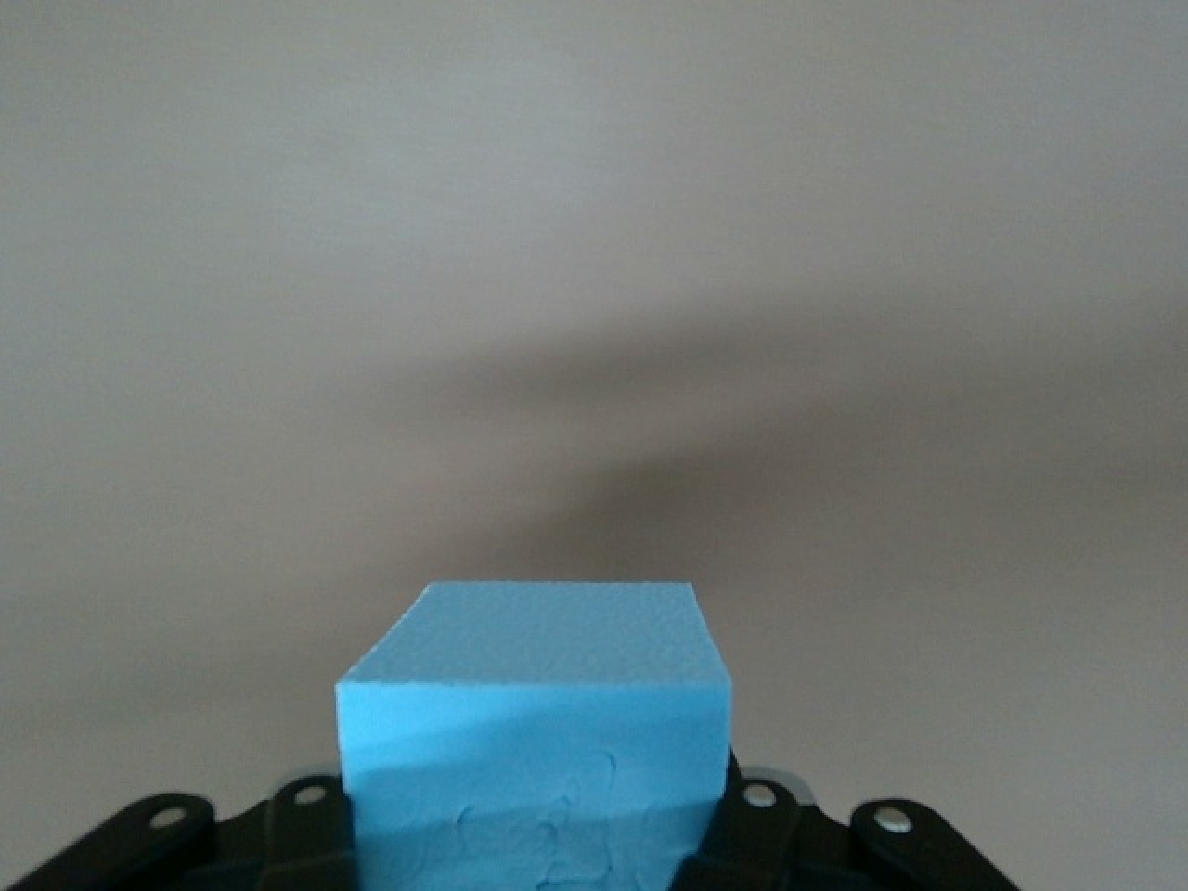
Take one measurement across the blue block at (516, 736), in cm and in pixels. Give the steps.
True span ≈ 5.8 cm
Endpoints: (340, 736), (728, 736)
Apparent span = 728 - 340 = 388 px
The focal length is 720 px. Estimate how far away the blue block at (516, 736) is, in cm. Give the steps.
Distance from the camera = focal length · true span / apparent span = 720 · 5.8 / 388 = 10.8 cm
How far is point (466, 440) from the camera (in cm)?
33.4
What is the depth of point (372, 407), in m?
0.329
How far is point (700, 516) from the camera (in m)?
0.348
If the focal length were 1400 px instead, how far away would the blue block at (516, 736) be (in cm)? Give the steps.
Distance from the camera = focal length · true span / apparent span = 1400 · 5.8 / 388 = 20.9 cm
